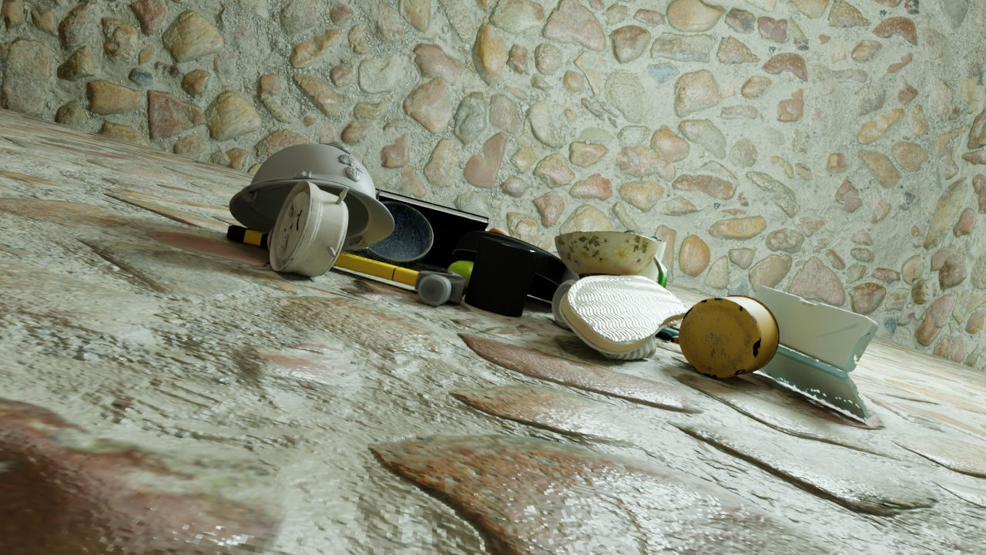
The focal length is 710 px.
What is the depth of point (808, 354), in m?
0.844
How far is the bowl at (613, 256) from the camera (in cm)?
97.3
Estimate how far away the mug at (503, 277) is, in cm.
93.7
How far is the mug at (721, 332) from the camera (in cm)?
87.1
